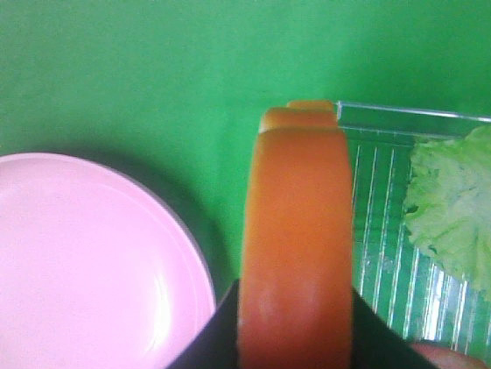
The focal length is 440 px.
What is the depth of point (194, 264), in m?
0.268
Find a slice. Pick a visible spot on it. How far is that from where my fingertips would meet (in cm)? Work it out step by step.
Where the fingertips would meet: pixel (281, 307), depth: about 12.0 cm
Slice: pixel (294, 339), depth: about 7.4 cm
Forward = object depth - fingertip depth = 7.4 - 12.0 = -4.6 cm
Right of the fingertips: about 0.2 cm
Down from the fingertips: about -0.7 cm
Total distance = sqrt(forward^2 + right^2 + down^2) = sqrt((-4.6)^2 + 0.2^2 + (-0.7)^2) = 4.7 cm
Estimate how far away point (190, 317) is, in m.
0.288
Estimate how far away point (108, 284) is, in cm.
29.9
